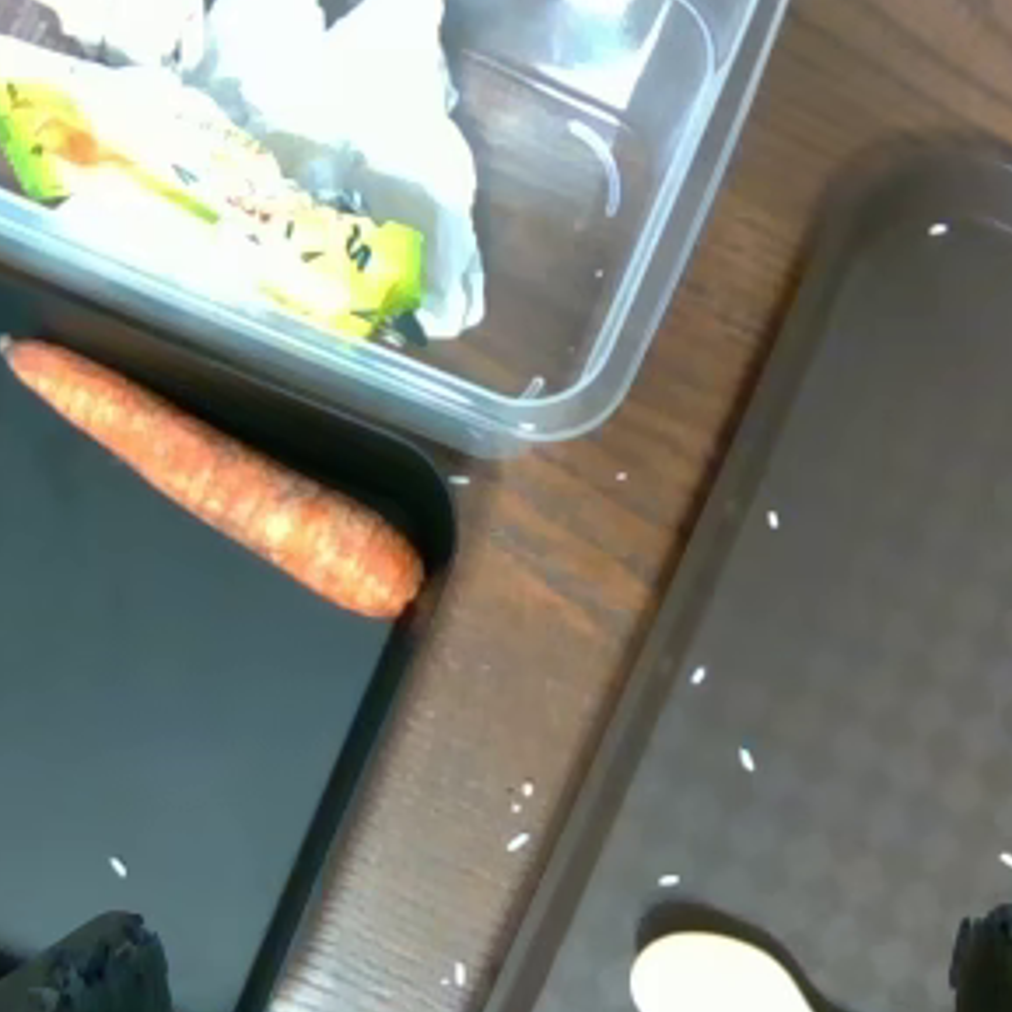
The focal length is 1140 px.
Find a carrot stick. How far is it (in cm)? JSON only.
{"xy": [302, 527], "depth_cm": 29.9}
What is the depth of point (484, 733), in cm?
32.7
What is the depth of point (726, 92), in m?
0.248
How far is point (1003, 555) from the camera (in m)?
0.344
